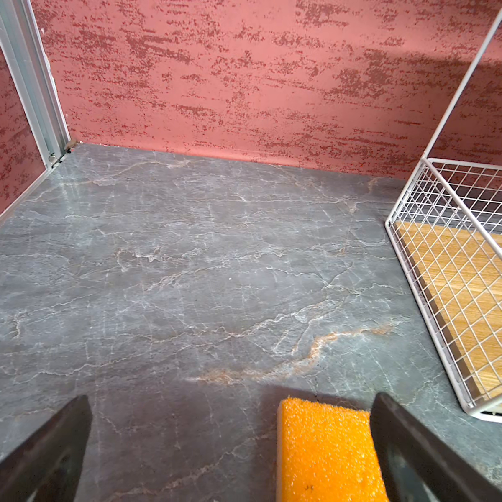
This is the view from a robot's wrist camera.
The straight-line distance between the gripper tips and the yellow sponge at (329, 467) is 9.5 cm.
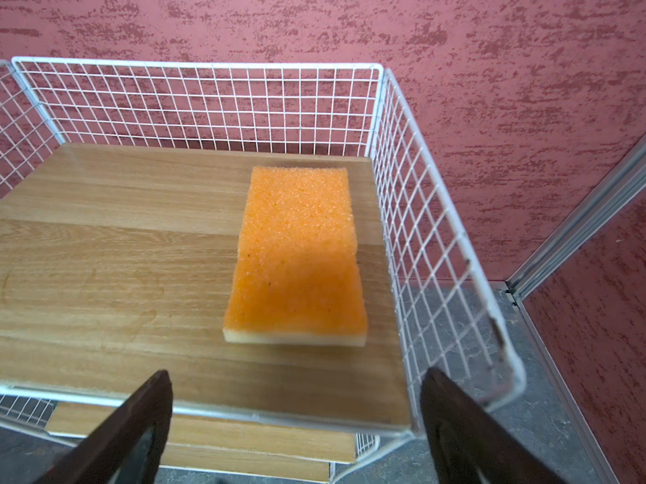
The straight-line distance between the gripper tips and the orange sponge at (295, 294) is 4.9 cm.
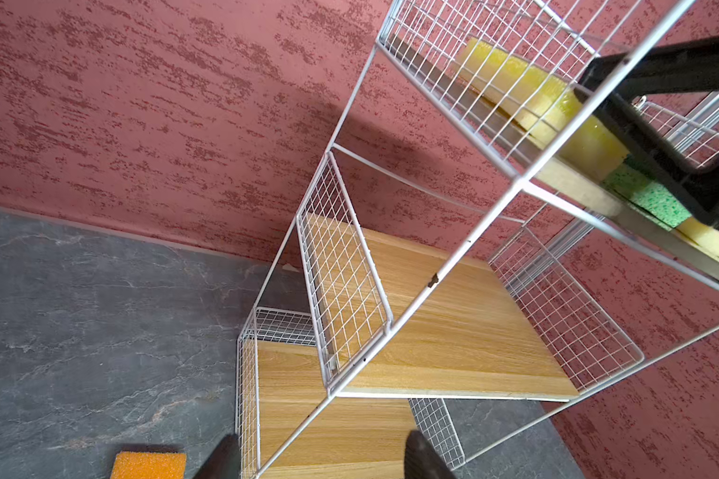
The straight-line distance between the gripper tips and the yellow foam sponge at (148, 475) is 32.4 cm.
